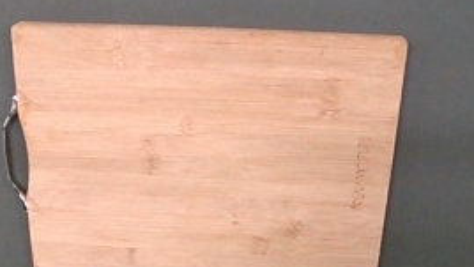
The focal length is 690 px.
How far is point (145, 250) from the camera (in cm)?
65.4
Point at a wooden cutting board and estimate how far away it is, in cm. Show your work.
Position in the image: (220, 156)
Endpoints: (27, 147), (391, 164)
Size in pixels = √((391 − 27)² + (164 − 147)²) = 364 px
True size ≈ 32.4 cm
Distance from the camera = focal length × true size ÷ size in pixels = 690 × 32.4 ÷ 364 = 61.4 cm
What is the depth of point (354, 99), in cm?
57.8
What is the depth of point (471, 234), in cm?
63.3
